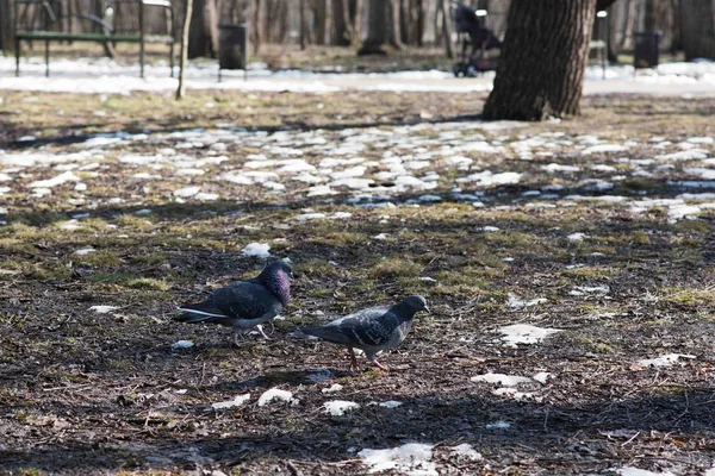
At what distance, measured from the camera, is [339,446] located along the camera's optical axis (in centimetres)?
351

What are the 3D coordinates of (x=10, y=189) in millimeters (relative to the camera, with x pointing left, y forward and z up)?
(2662, 8203, 370)

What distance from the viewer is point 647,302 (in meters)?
5.21

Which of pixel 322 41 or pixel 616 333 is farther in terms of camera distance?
pixel 322 41

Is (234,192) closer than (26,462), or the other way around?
(26,462)

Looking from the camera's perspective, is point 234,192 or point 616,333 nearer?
point 616,333

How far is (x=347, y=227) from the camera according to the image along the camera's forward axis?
272 inches

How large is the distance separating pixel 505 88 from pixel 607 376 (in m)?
8.40

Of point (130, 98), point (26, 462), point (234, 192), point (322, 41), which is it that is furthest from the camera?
point (322, 41)

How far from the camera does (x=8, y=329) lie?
4.82 metres

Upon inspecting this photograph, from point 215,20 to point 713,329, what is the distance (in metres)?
21.8

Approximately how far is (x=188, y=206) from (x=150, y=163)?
1.94 m

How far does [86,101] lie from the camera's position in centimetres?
1411

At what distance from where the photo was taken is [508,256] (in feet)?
20.2

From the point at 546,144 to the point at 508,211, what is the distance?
10.3 ft

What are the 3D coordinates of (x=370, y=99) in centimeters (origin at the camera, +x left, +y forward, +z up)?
(-18, 1528, 198)

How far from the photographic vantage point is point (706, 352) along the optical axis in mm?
4457

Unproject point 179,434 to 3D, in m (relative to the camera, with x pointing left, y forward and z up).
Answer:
(0.60, 3.60, -0.66)

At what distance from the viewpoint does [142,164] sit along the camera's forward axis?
938 cm

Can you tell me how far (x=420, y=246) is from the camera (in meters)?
6.42

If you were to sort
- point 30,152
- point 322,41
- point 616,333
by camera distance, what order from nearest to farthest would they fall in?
1. point 616,333
2. point 30,152
3. point 322,41

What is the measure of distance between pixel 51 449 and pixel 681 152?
7.71 meters

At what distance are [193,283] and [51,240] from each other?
1.36m
